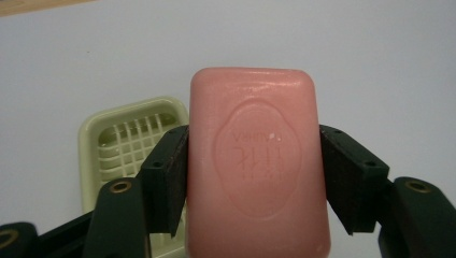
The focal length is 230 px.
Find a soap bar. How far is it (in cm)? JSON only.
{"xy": [257, 212], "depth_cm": 7.7}
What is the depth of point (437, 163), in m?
0.217
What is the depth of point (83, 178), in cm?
16.3
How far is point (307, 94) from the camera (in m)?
0.089
